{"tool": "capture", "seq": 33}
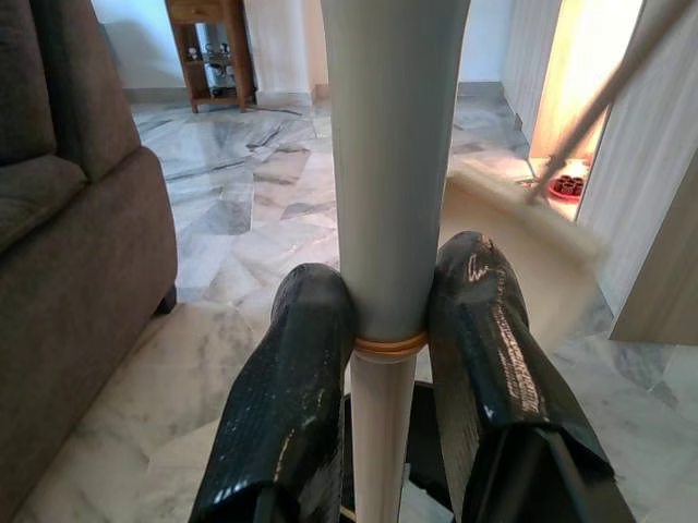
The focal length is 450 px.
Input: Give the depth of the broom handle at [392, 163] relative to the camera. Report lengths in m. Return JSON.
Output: {"result_m": 0.075}
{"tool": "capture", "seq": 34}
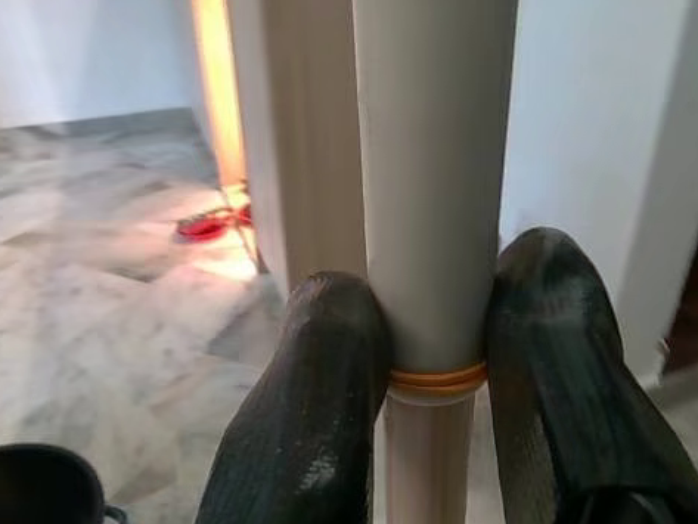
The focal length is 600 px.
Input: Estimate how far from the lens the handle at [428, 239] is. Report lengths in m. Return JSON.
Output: {"result_m": 0.086}
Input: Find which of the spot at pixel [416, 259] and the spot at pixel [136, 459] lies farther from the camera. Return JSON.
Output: {"result": "spot at pixel [136, 459]"}
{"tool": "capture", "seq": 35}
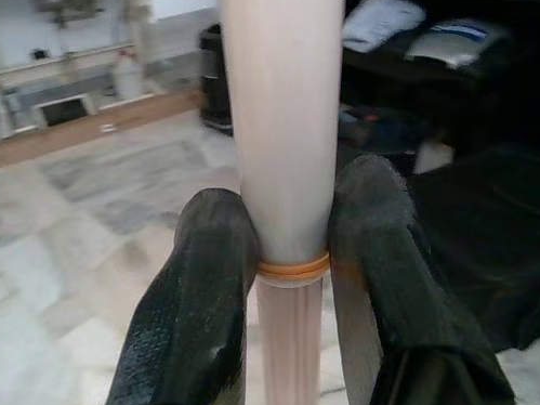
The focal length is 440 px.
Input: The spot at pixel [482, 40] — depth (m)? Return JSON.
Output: {"result_m": 1.100}
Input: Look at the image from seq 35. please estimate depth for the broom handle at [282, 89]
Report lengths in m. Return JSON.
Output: {"result_m": 0.080}
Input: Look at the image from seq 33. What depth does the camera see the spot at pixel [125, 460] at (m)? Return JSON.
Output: {"result_m": 0.892}
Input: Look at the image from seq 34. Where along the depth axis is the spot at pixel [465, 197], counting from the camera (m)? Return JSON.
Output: {"result_m": 0.083}
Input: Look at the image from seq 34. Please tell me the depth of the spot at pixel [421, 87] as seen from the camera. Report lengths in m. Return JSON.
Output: {"result_m": 0.075}
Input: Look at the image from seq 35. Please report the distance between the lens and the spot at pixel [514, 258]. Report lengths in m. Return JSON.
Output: {"result_m": 0.872}
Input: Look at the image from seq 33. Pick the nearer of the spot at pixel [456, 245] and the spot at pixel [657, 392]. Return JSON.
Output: {"result": "spot at pixel [456, 245]"}
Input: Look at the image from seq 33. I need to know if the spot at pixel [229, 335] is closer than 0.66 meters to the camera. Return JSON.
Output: {"result": false}
